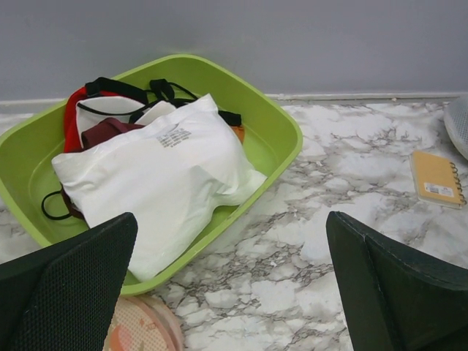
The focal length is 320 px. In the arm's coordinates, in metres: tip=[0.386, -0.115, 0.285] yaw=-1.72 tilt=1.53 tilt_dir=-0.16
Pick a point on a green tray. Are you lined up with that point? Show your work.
Green tray: at (23, 151)
Spot straight below the gripper: (196, 338)
Error right in the picture ≈ -0.240 m
Error up in the picture ≈ 0.197 m
Picture right, in the arm's axes = (cos(yaw), sin(yaw)) = (cos(-1.72), sin(-1.72)) = (-0.149, -0.989)
Picture up, in the arm's axes = (-sin(yaw), cos(yaw)) = (0.989, -0.149)
Move = error right × picture right + error up × picture up = -0.240 × (-0.149, -0.989) + 0.197 × (0.989, -0.149) = (0.231, 0.208) m
New position = tip + move = (0.386, -0.115) + (0.231, 0.208) = (0.617, 0.093) m
Length of the move = √(0.231² + 0.208²) = 0.311 m
Lined up (within 0.02 m)? 0.311 ≥ 0.02, so no
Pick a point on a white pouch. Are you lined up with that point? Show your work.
White pouch: at (171, 170)
Spot straight below the gripper: (196, 338)
Error right in the picture ≈ -0.050 m
Error up in the picture ≈ 0.164 m
Picture right, in the arm's axes = (cos(yaw), sin(yaw)) = (cos(-1.72), sin(-1.72)) = (-0.149, -0.989)
Picture up, in the arm's axes = (-sin(yaw), cos(yaw)) = (0.989, -0.149)
Move = error right × picture right + error up × picture up = -0.050 × (-0.149, -0.989) + 0.164 × (0.989, -0.149) = (0.170, 0.025) m
New position = tip + move = (0.386, -0.115) + (0.170, 0.025) = (0.556, -0.090) m
Length of the move = √(0.170² + 0.025²) = 0.172 m
Lined up (within 0.02 m)? 0.172 ≥ 0.02, so no
